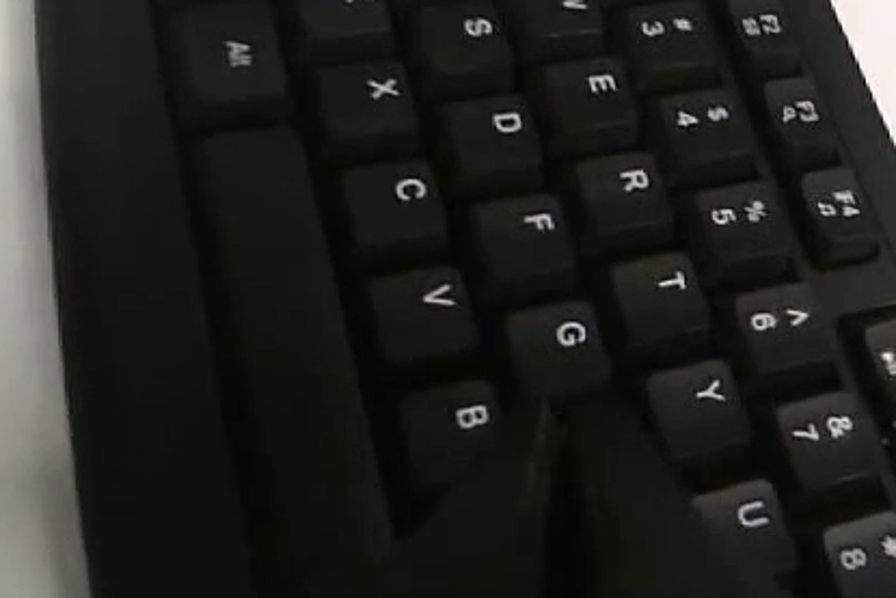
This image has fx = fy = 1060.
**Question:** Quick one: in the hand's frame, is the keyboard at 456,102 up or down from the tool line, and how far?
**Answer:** Up 3.2 cm.

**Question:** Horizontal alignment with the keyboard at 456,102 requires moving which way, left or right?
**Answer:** Left.

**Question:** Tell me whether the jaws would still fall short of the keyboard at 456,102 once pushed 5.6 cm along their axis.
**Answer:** Yes.

